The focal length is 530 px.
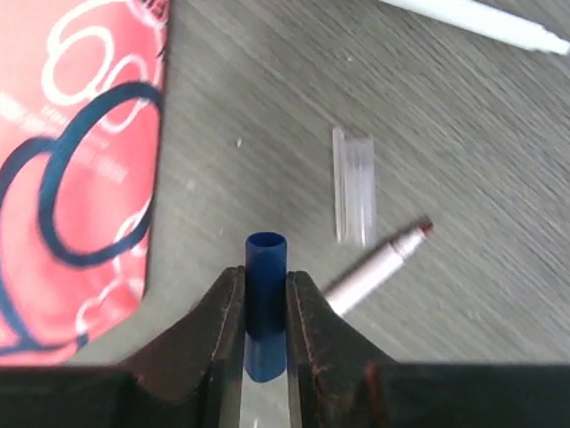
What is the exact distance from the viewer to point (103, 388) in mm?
37

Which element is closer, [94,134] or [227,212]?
[94,134]

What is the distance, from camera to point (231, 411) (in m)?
0.10

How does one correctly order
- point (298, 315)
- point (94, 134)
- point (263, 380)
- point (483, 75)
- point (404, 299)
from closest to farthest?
point (298, 315)
point (263, 380)
point (94, 134)
point (483, 75)
point (404, 299)

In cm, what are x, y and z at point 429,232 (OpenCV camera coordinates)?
(5.6, 0.7, 20.6)

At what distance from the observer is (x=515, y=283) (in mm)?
212

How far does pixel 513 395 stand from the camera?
33 millimetres

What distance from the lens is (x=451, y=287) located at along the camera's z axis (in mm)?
212

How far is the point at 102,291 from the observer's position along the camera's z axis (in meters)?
0.19

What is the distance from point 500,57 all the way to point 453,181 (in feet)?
0.15

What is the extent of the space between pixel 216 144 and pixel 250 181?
1.9 cm

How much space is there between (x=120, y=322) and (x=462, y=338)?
14.1 centimetres

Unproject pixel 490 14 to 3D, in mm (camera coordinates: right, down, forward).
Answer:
(69, -67, 178)

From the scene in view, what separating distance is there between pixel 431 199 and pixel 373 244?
0.03 metres

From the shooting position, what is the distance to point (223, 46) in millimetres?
186

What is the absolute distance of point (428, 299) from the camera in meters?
0.21

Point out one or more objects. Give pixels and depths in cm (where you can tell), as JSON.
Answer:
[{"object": "white pen", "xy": [456, 11], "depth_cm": 17.7}, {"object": "clear cap", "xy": [353, 184]}, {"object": "blue pen cap", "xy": [266, 255], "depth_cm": 12.9}, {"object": "red-tipped pen", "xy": [377, 270], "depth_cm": 20.3}]

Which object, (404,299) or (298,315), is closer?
(298,315)
